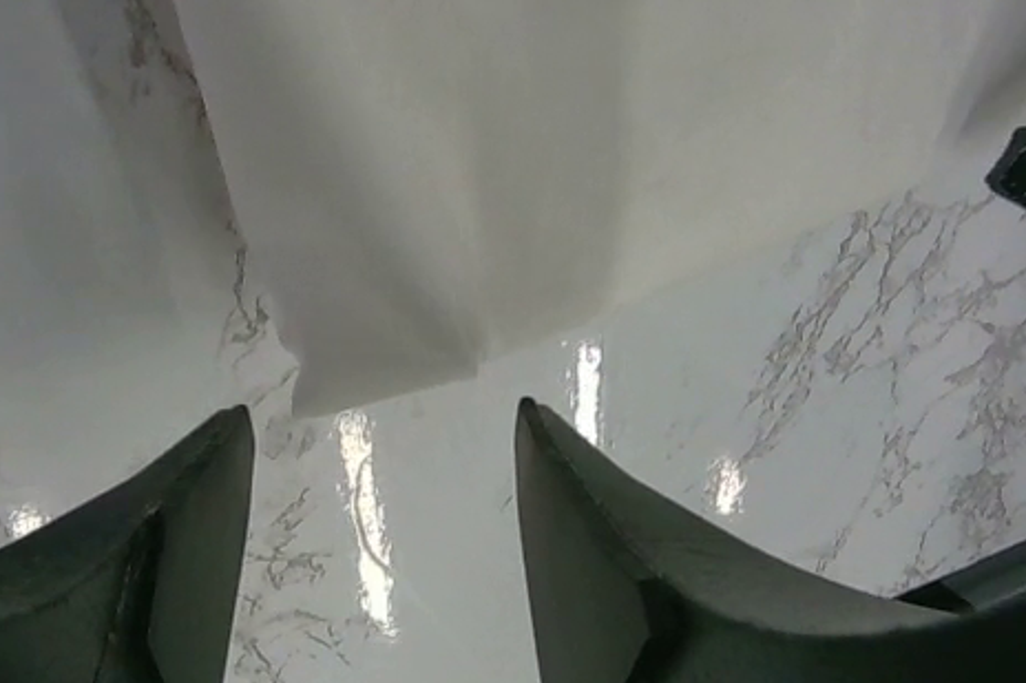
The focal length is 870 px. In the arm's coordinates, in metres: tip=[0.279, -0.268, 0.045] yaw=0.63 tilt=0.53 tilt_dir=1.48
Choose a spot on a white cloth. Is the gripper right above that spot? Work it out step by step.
White cloth: at (540, 49)
Where the gripper would land: (355, 391)
Gap right in the picture ≈ 0.034 m
Gap up in the picture ≈ 0.060 m
Picture right, in the arm's axes = (cos(yaw), sin(yaw)) = (cos(0.63), sin(0.63)) = (0.808, 0.589)
Picture up, in the arm's axes = (-sin(yaw), cos(yaw)) = (-0.589, 0.808)
Move = gap right × picture right + gap up × picture up = 0.034 × (0.808, 0.589) + 0.060 × (-0.589, 0.808) = (-0.008, 0.069) m
New position = tip + move = (0.279, -0.268) + (-0.008, 0.069) = (0.271, -0.199) m
Length of the move = √((-0.008)² + 0.069²) = 0.069 m
Lined up (within 0.02 m)? 0.069 ≥ 0.02, so no
